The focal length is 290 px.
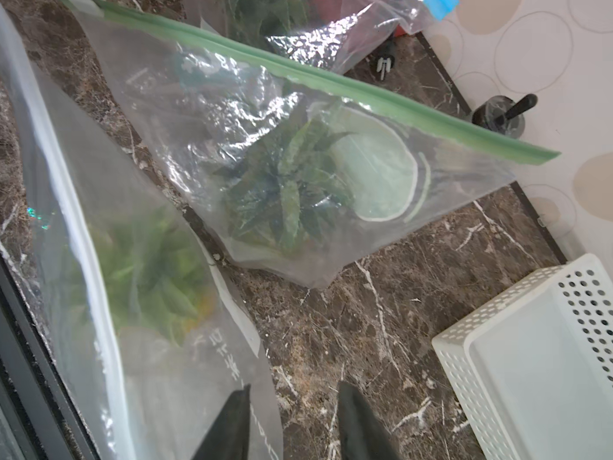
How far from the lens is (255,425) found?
13.73 inches

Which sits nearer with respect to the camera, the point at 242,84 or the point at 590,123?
the point at 242,84

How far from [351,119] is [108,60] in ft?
0.454

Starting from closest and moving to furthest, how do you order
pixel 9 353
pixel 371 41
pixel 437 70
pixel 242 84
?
pixel 242 84
pixel 371 41
pixel 9 353
pixel 437 70

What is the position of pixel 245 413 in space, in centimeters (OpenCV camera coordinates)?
(-1.8, 5.1, 8.5)

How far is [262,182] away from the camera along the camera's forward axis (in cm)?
18.6

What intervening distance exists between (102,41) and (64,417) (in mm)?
383

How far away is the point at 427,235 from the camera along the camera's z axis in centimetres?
47.3

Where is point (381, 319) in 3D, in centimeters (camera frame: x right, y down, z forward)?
(10.8, 12.1, 42.8)

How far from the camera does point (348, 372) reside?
1.317 feet

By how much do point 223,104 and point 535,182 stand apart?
0.589m

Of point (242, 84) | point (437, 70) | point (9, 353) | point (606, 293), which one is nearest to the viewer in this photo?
point (242, 84)

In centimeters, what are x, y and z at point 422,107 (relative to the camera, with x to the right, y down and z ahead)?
(5.8, -5.8, 15.2)

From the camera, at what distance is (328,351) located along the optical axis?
401 mm

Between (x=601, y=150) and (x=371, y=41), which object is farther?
(x=601, y=150)

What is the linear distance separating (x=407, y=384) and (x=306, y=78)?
0.408 meters

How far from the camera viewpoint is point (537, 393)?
454mm

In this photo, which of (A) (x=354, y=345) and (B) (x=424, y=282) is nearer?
(A) (x=354, y=345)

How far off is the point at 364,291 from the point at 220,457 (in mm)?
383

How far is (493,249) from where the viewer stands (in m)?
0.496

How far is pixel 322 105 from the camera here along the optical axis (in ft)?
0.522

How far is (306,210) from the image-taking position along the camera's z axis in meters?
0.195

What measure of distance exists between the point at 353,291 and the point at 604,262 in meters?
0.435
